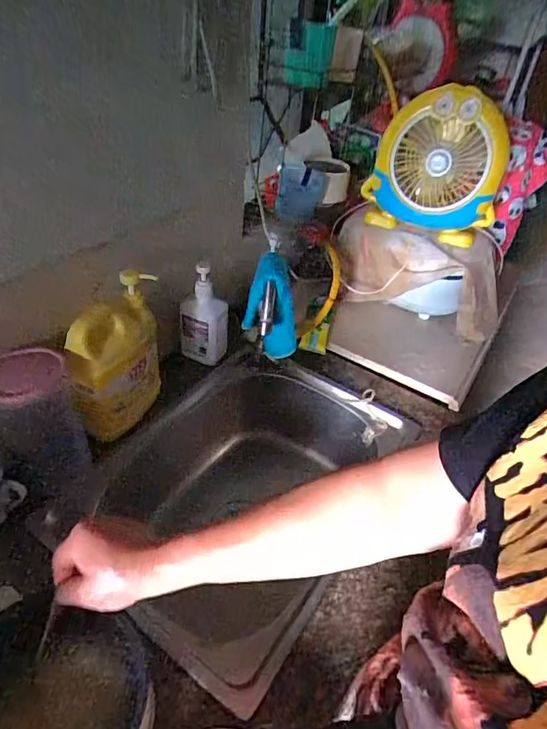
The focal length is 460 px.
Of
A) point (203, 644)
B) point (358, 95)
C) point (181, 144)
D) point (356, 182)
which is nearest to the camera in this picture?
point (203, 644)

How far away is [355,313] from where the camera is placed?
1.057m

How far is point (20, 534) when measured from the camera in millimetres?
594

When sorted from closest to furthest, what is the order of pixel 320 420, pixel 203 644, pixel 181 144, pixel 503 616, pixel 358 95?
pixel 503 616 < pixel 203 644 < pixel 181 144 < pixel 320 420 < pixel 358 95

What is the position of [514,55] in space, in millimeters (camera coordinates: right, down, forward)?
(792, -1014, 1524)

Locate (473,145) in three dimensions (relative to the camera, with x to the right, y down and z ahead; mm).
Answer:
(384, -422, 894)

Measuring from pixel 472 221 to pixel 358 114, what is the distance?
0.651 m

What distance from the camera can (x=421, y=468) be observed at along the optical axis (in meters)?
0.362

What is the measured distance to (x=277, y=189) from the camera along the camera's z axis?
958 millimetres

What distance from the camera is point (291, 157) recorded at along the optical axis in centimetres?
107.9

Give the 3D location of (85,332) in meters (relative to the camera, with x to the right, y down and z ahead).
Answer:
(-0.254, -0.043, 0.627)

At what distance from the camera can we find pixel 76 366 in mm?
624

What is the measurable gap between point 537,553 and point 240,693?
0.426m

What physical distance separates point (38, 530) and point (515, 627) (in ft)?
1.913

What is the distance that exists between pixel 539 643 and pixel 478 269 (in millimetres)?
899

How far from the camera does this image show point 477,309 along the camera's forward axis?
100.2cm

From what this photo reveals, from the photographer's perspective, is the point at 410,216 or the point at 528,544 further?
the point at 410,216

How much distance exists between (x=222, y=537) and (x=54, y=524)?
348 millimetres

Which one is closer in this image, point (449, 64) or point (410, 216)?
point (410, 216)

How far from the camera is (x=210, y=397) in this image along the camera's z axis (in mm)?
898

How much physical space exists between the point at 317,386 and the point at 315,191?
43.5 cm

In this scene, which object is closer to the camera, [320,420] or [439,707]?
[439,707]

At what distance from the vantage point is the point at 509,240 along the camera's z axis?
122.9 centimetres
